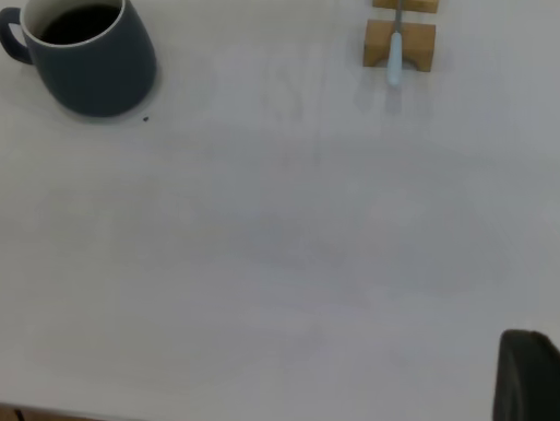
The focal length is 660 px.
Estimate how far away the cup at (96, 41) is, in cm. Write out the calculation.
Actual size ≈ 8.9 cm
Edge pixels: (39, 75), (139, 17)
Size in pixels = √((139 − 39)² + (75 − 17)²) = 116 px
Depth = focal length × actual size ÷ size in pixels = 660 × 8.9 ÷ 116 = 50.6 cm
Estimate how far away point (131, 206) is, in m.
0.519
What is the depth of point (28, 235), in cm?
50.6
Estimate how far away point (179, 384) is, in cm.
45.1
